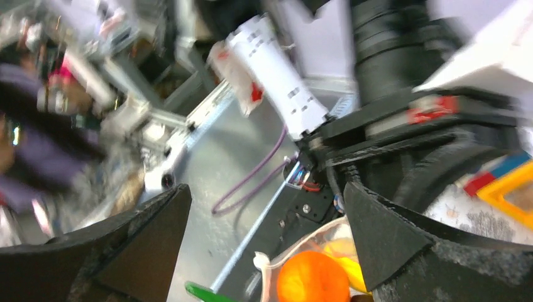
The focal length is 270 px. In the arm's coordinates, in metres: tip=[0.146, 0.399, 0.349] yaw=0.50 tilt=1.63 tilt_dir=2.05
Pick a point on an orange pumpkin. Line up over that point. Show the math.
Orange pumpkin: pixel (313, 281)
Where the gripper would land: (330, 289)
Gap right in the picture ≈ -0.012 m
Gap up in the picture ≈ 0.004 m
Picture right, in the arm's axes = (cos(yaw), sin(yaw)) = (cos(0.50), sin(0.50)) = (0.878, 0.479)
Picture up, in the arm's axes = (-sin(yaw), cos(yaw)) = (-0.479, 0.878)
Move = gap right × picture right + gap up × picture up = -0.012 × (0.878, 0.479) + 0.004 × (-0.479, 0.878) = (-0.012, -0.002) m
New position = tip + move = (0.146, 0.399) + (-0.012, -0.002) = (0.134, 0.397) m
Length of the move = √((-0.012)² + (-0.002)²) = 0.012 m
Lined up before the move (within 0.02 m)? 0.012 < 0.02, so yes
